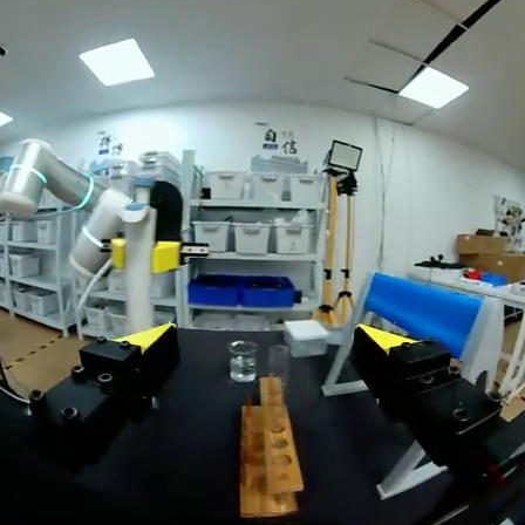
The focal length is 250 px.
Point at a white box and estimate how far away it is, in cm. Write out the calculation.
Pixel: (253, 236)
Edge pixels: (235, 238), (268, 239)
Size in pixels = sqrt((268 - 235)^2 + (239 - 238)^2) = 33 px
True size: about 24.9 cm
Depth = focal length * true size / size in pixels = 250 * 24.9 / 33 = 188.6 cm
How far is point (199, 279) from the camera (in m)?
2.213
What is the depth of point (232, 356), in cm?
49.7
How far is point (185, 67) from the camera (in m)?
1.808
